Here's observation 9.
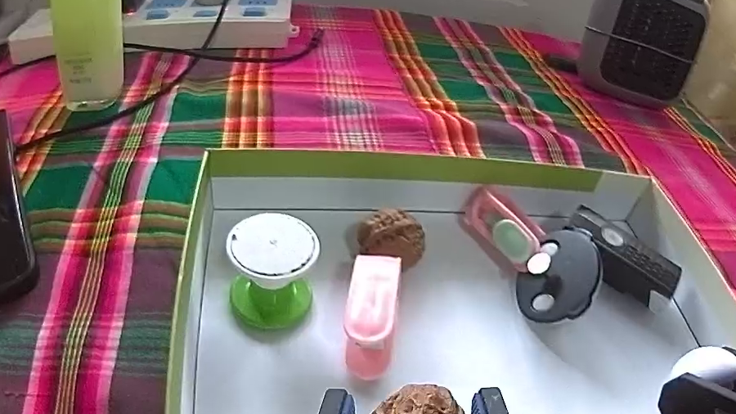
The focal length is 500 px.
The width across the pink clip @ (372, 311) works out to eighteen millimetres.
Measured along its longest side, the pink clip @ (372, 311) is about forty-eight millimetres.
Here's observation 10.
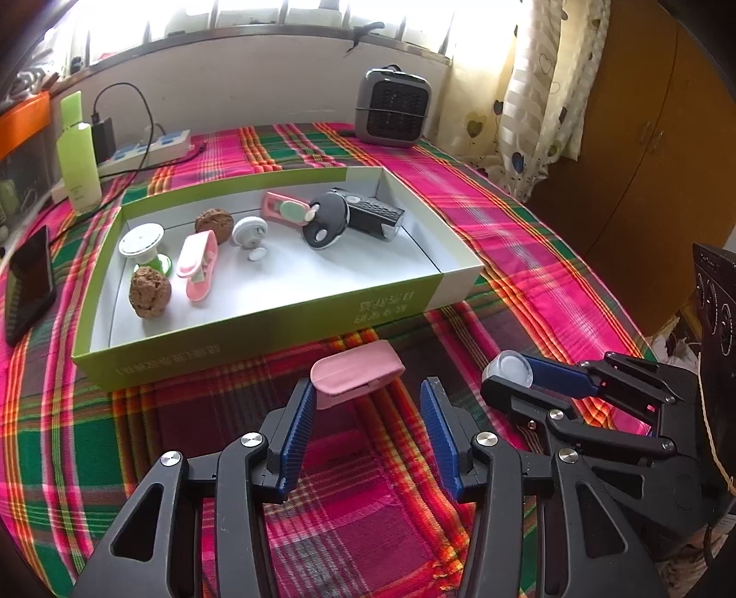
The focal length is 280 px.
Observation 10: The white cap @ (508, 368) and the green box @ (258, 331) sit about one hundred thirty-four millimetres from each other.
